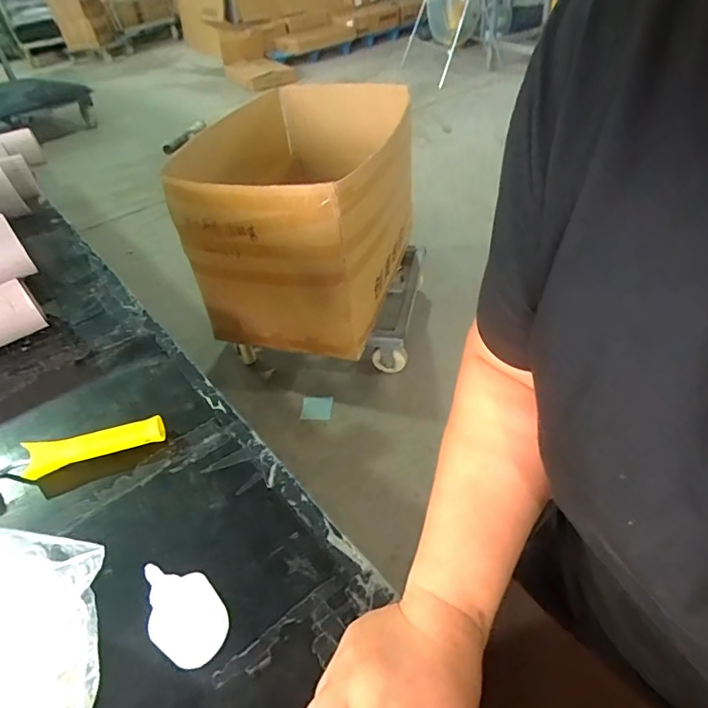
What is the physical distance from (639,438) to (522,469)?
13.7 centimetres

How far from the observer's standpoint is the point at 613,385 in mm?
223

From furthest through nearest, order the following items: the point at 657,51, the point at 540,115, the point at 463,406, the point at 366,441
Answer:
the point at 366,441, the point at 463,406, the point at 540,115, the point at 657,51

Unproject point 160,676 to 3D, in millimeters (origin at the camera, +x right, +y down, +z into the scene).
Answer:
(-141, 235, 354)

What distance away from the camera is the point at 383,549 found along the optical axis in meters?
1.325

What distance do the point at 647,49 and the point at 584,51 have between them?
0.030 m

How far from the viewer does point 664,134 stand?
0.186 m

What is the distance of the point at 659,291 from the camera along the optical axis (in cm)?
19.8

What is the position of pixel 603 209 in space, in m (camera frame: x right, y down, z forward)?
(0.106, -0.061, 0.207)

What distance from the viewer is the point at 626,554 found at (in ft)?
0.736

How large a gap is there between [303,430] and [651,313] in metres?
1.495

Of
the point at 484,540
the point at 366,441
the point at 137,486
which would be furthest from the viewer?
the point at 366,441

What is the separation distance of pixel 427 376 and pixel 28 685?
5.712 feet

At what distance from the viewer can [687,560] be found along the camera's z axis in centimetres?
19.8

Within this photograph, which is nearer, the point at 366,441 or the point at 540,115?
the point at 540,115

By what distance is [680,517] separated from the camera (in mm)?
202

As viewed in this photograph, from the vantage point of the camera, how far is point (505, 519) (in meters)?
0.334

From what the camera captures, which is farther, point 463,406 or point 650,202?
point 463,406

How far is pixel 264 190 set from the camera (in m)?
1.190

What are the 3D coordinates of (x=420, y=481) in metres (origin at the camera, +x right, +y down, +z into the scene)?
(0.200, 0.381, 1.455)

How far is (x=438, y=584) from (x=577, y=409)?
159 millimetres

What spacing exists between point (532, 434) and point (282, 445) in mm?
1282
